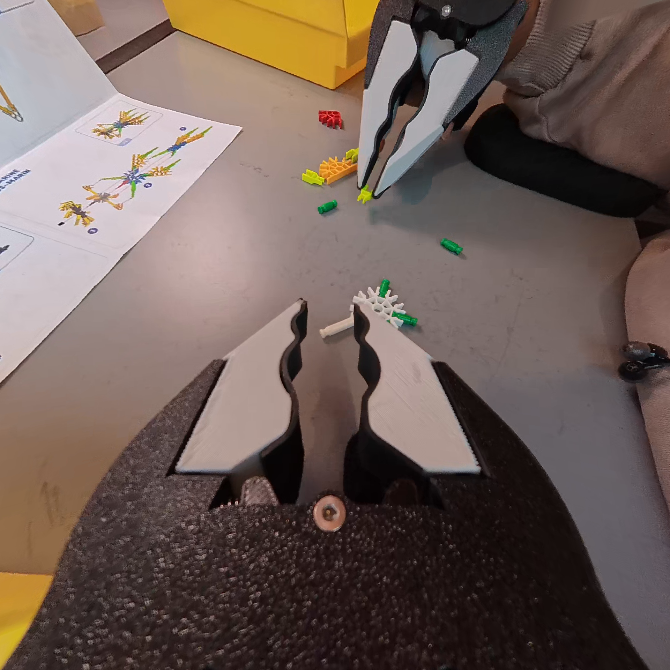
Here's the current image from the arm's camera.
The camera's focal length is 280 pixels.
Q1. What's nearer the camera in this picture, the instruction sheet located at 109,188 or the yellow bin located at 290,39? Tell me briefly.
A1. The instruction sheet is closer.

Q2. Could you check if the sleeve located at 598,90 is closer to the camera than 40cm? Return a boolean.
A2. True

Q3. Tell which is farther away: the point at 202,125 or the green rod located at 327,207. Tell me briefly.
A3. The point at 202,125 is more distant.

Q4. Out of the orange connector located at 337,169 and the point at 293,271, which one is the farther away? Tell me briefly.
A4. It's the orange connector located at 337,169.

